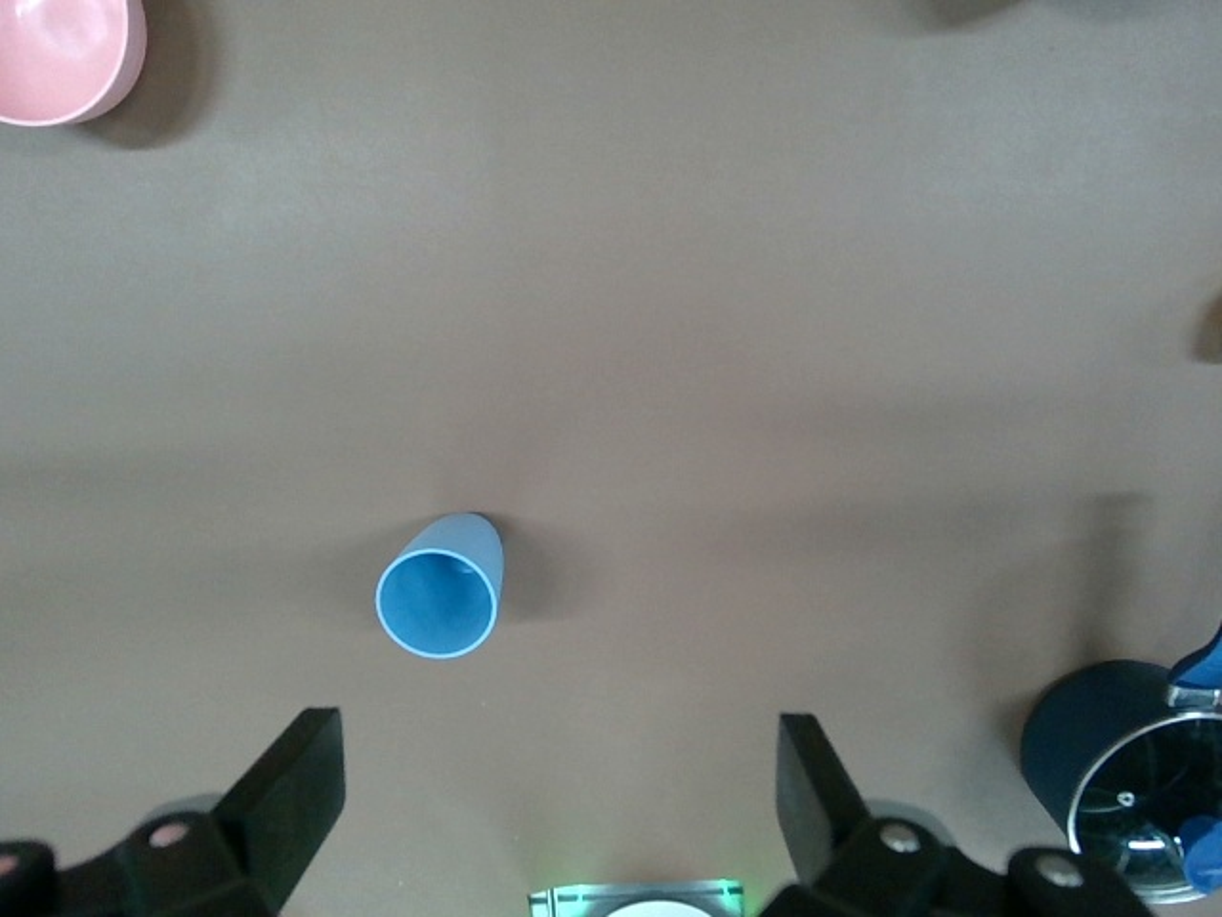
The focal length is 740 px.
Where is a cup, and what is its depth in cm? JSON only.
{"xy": [440, 593], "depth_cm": 54.5}
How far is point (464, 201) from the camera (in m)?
0.512
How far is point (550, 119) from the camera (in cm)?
49.9
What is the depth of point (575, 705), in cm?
61.9
